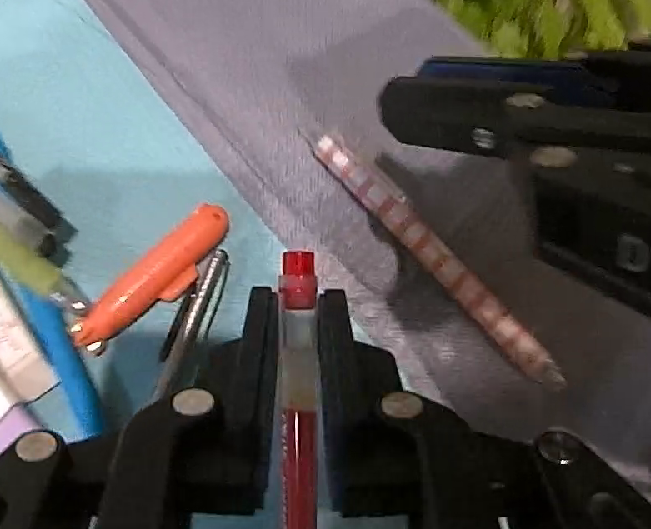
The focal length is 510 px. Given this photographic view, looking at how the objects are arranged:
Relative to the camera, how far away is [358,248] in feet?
0.618

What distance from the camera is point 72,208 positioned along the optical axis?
0.573 ft

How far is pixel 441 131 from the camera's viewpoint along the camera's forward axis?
0.395ft

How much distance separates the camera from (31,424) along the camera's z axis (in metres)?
0.138

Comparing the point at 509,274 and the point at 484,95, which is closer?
the point at 484,95

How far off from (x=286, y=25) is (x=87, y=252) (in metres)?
0.140

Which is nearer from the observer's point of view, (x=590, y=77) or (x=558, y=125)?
(x=558, y=125)

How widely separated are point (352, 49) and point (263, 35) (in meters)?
0.042

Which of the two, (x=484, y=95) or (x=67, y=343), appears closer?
(x=484, y=95)

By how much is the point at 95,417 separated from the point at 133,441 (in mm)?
89

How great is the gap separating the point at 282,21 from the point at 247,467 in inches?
8.27

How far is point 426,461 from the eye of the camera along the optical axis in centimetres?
7.3

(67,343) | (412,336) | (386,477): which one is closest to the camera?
(386,477)

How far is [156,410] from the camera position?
0.260 feet

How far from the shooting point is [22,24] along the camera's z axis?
0.199m

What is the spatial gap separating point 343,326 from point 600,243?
0.194 feet

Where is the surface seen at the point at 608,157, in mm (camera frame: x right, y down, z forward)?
(45, -15, 71)

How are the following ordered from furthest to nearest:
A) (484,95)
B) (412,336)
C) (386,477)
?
(412,336), (484,95), (386,477)

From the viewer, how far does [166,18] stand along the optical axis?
213mm

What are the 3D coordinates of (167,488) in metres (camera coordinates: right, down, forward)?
(-0.021, 0.032, 0.064)

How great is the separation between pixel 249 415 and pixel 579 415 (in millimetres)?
150

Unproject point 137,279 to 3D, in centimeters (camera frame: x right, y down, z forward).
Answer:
(-6.1, 0.6, 16.1)

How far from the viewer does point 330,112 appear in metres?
0.209
